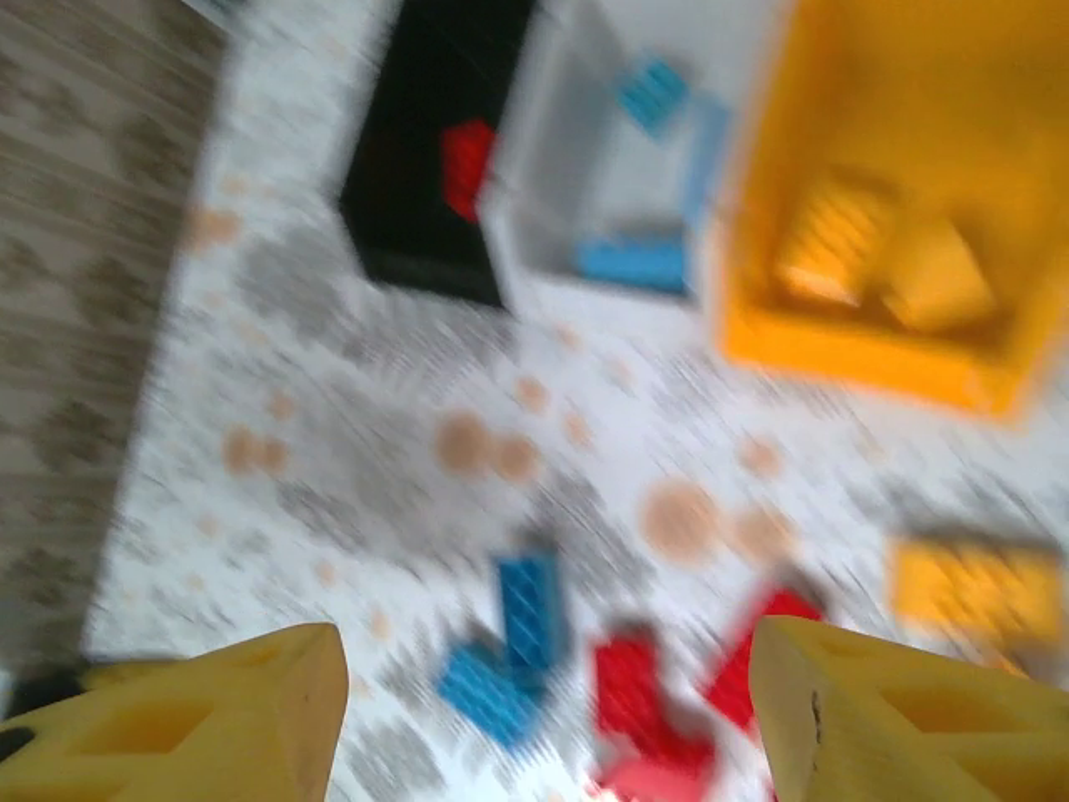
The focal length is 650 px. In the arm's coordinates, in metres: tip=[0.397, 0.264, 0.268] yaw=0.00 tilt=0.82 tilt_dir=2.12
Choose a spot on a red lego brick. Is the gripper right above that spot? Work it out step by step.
Red lego brick: pixel (625, 660)
Going straight down, the gripper lands at: (806, 578)
Gap right in the picture: about -0.086 m
Gap up in the picture: about -0.038 m
Picture right, in the arm's axes = (cos(yaw), sin(yaw)) = (cos(0.00), sin(0.00)) = (1.000, 0.000)
Picture up, in the arm's axes = (-sin(yaw), cos(yaw)) = (0.000, 1.000)
Move = gap right * picture right + gap up * picture up = -0.086 * (1.000, 0.000) + (-0.038) * (0.000, 1.000) = (-0.086, -0.038) m
Target = tip + move = (0.397, 0.264) + (-0.086, -0.038) = (0.311, 0.226) m
Distance to move = sqrt((-0.086)^2 + (-0.038)^2) = 0.094 m
Lined up (within 0.02 m)? 0.094 >= 0.02, so no
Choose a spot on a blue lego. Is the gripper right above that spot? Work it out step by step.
Blue lego: pixel (476, 684)
Going straight down, the gripper lands at: (806, 578)
Gap right in the picture: about -0.175 m
Gap up in the picture: about -0.054 m
Picture right, in the arm's axes = (cos(yaw), sin(yaw)) = (cos(0.00), sin(0.00)) = (1.000, 0.000)
Picture up, in the arm's axes = (-sin(yaw), cos(yaw)) = (0.000, 1.000)
Move = gap right * picture right + gap up * picture up = -0.175 * (1.000, 0.000) + (-0.054) * (0.000, 1.000) = (-0.175, -0.054) m
Target = tip + move = (0.397, 0.264) + (-0.175, -0.054) = (0.222, 0.210) m
Distance to move = sqrt((-0.175)^2 + (-0.054)^2) = 0.183 m
Lined up (within 0.02 m)? 0.183 >= 0.02, so no
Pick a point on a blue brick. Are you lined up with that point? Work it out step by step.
Blue brick: pixel (531, 610)
Going straight down, the gripper lands at: (806, 578)
Gap right in the picture: about -0.137 m
Gap up in the picture: about -0.014 m
Picture right, in the arm's axes = (cos(yaw), sin(yaw)) = (cos(0.00), sin(0.00)) = (1.000, 0.000)
Picture up, in the arm's axes = (-sin(yaw), cos(yaw)) = (0.000, 1.000)
Move = gap right * picture right + gap up * picture up = -0.137 * (1.000, 0.000) + (-0.014) * (0.000, 1.000) = (-0.137, -0.014) m
Target = tip + move = (0.397, 0.264) + (-0.137, -0.014) = (0.260, 0.250) m
Distance to move = sqrt((-0.137)^2 + (-0.014)^2) = 0.138 m
Lined up (within 0.02 m)? 0.138 >= 0.02, so no
